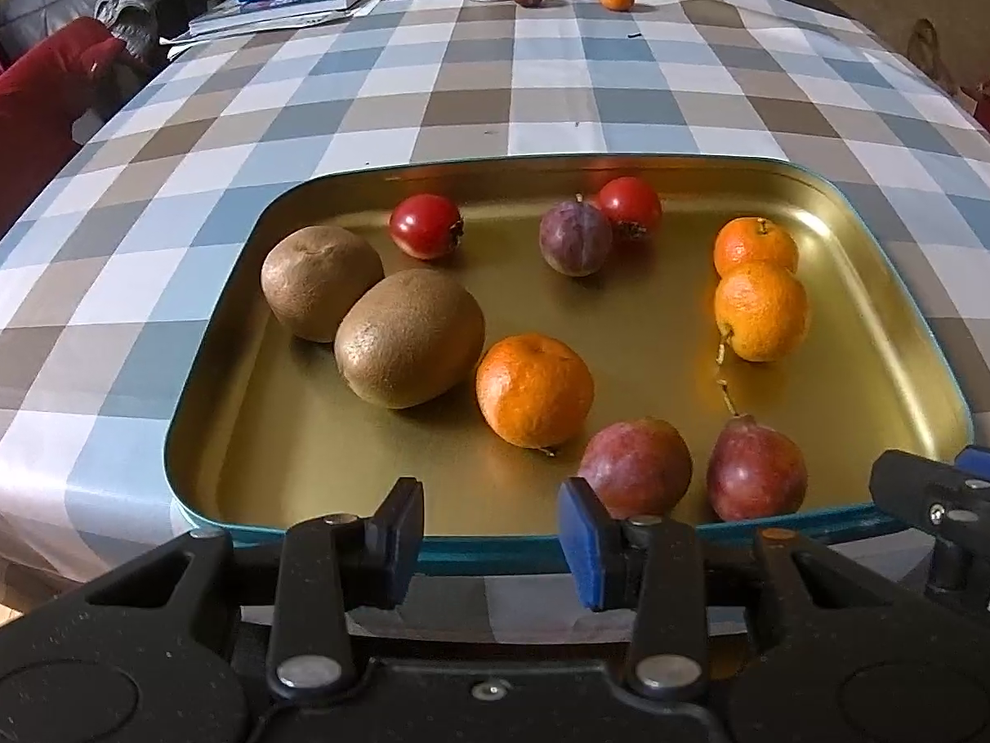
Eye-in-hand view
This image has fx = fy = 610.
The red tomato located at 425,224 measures 35 millimeters across.
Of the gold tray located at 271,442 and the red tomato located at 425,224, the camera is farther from the red tomato.
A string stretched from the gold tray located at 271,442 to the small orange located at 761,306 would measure 207 millimeters.
